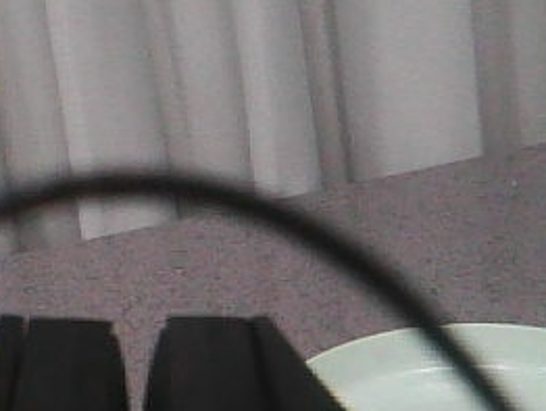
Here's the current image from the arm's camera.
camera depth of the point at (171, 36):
74.7 cm
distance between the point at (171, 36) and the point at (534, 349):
37.1 cm
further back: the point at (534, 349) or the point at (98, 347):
the point at (534, 349)
